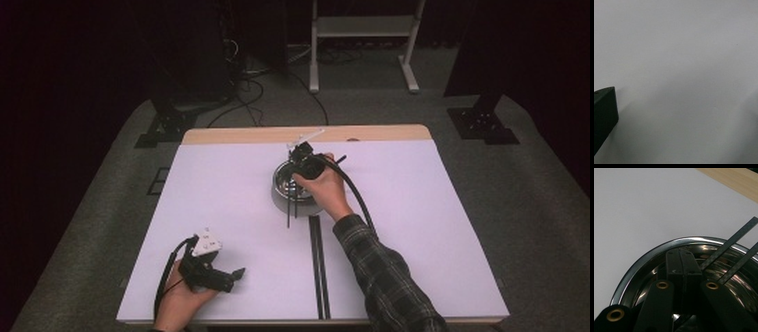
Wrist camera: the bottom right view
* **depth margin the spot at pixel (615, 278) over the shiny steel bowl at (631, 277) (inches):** 2
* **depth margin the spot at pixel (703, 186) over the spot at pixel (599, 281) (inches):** 3
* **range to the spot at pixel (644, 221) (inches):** 8
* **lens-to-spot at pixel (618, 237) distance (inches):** 8
